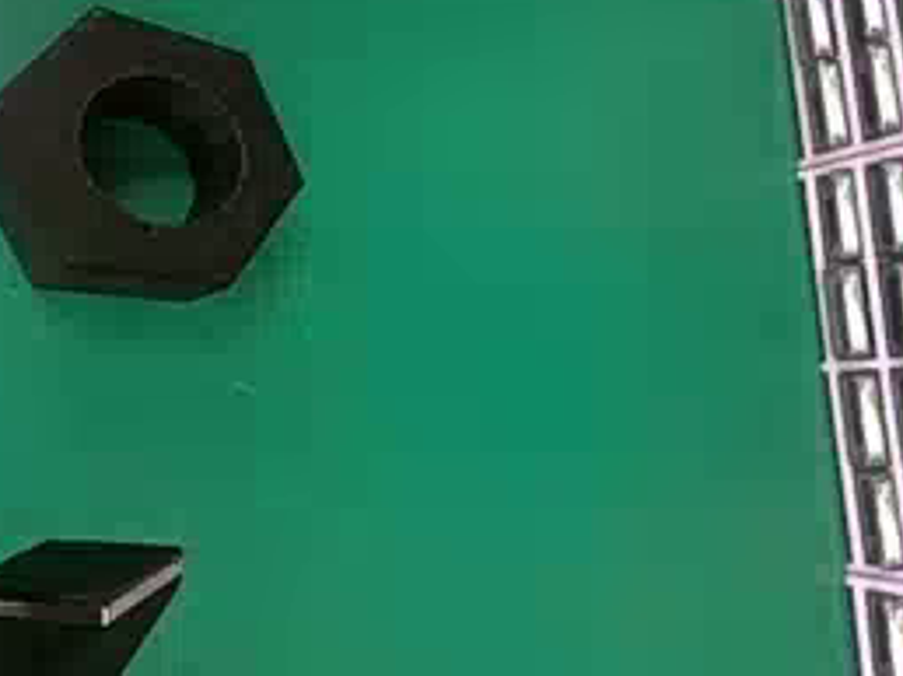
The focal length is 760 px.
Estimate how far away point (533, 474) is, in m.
0.392
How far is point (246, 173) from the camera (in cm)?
26.1
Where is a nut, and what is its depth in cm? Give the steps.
Pixel: (15, 194)
Edges: (67, 29), (200, 295)
Size in pixels = sqrt((200 - 67)^2 + (295 - 29)^2) = 297 px
Actual size: about 9.1 cm
Distance from the camera = focal length * actual size / size in pixels = 760 * 9.1 / 297 = 23.3 cm
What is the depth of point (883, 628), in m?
0.575
